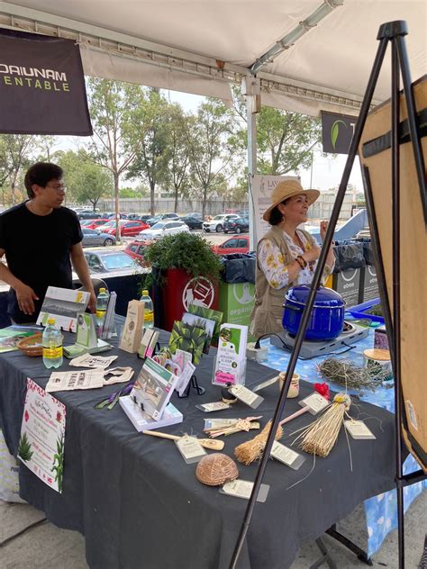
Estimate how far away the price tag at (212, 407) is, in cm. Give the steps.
Edges: (198, 409), (229, 404)
Actual size across the view ≈ 10.0 cm
Apparent size = √((229 - 198)² + (409 - 404)²) = 31 px
Focal length ≈ 420 px
Distance from the camera = focal length · actual size / apparent size = 420 · 10.0 / 31 = 135.5 cm
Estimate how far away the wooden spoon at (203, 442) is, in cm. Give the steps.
Edges: (142, 431), (224, 446)
Actual size across the view ≈ 22.8 cm
Apparent size = √((224 - 142)² + (446 - 431)²) = 83 px
Distance from the camera = focal length · actual size / apparent size = 420 · 22.8 / 83 = 115.4 cm
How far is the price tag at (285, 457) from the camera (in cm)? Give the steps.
Edges: (272, 447), (302, 464)
Actual size across the view ≈ 8.9 cm
Apparent size = √((302 - 272)² + (464 - 447)²) = 34 px
Distance from the camera = focal length · actual size / apparent size = 420 · 8.9 / 34 = 109.9 cm
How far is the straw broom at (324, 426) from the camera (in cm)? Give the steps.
Edges: (339, 393), (311, 454)
Actual size across the view ≈ 18.9 cm
Apparent size = √((339 - 311)² + (454 - 393)²) = 67 px
Distance from the camera = focal length · actual size / apparent size = 420 · 18.9 / 67 = 118.5 cm
